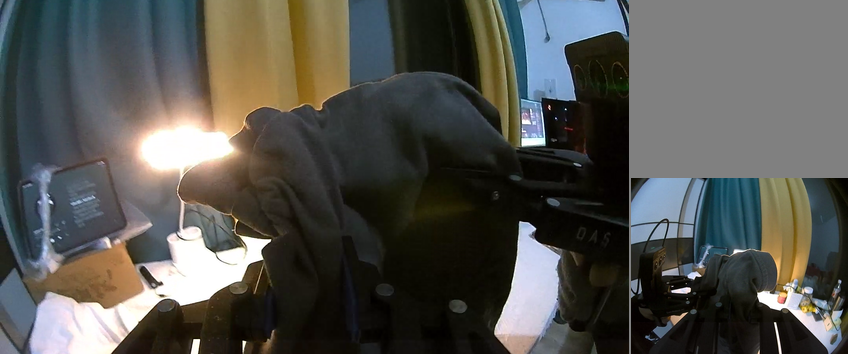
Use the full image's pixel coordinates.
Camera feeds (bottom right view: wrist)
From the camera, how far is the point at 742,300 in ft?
0.247

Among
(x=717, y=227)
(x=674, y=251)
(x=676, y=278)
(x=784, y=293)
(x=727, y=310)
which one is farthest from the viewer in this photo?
(x=717, y=227)

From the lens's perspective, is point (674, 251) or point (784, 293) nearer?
point (784, 293)

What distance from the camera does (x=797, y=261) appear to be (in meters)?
0.407

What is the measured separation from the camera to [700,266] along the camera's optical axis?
588mm

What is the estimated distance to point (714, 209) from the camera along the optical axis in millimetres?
636

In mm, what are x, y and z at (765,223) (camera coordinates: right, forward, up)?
(172, 463, 273)

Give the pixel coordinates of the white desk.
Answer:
[807, 321]

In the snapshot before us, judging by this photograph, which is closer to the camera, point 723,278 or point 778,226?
point 723,278

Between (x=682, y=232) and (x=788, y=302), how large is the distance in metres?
0.934

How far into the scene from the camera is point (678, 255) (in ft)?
1.849

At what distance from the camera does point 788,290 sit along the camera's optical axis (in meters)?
0.461

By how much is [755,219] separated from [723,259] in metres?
0.494

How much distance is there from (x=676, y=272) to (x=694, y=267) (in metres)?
0.180

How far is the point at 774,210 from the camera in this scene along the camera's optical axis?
38.2 centimetres

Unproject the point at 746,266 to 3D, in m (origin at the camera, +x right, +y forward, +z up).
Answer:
(0.008, 0.082, 0.000)

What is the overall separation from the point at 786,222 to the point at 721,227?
0.509 meters

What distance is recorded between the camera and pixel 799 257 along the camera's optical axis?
15.31 inches
